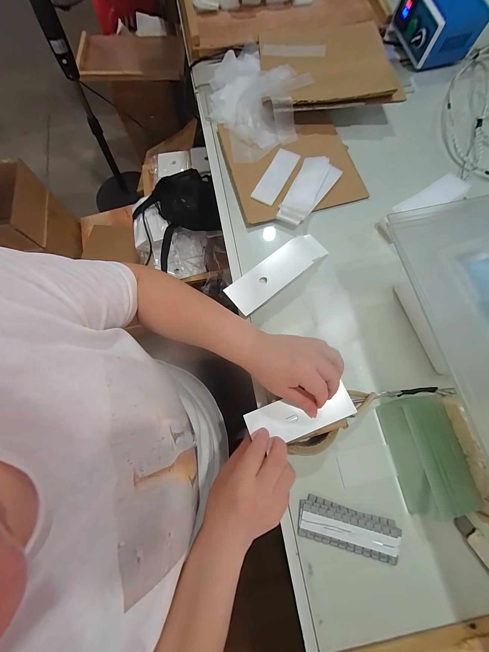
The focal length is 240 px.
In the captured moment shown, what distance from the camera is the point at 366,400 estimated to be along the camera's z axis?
352 mm

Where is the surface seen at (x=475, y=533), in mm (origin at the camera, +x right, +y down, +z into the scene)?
(303, 273, 317)

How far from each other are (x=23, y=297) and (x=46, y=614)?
22.0 centimetres

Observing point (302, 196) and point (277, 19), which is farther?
point (277, 19)

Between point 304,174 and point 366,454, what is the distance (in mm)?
484

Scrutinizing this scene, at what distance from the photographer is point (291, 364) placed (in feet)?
0.934

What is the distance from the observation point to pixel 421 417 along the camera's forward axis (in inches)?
13.79

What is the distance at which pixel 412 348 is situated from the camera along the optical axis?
389 mm

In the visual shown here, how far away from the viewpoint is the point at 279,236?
1.505ft

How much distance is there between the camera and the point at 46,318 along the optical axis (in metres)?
0.211

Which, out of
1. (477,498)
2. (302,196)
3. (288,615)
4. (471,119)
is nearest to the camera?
(477,498)

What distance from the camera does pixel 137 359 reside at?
0.974ft

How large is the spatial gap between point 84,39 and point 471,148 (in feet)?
5.633

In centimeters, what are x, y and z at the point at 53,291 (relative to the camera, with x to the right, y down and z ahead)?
(-18.2, -3.3, 23.1)

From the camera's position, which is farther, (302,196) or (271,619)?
(271,619)

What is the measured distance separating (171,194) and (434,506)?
825 millimetres

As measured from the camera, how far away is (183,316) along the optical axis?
0.332 meters

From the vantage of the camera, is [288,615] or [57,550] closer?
[57,550]

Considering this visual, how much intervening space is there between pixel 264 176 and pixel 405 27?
0.529 metres

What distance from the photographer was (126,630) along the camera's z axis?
0.183 meters

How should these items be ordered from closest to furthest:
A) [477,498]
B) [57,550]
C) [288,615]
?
[57,550], [477,498], [288,615]

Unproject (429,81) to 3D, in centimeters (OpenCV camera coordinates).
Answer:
(43.7, -57.5, 56.8)

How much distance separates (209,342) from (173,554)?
0.225 m
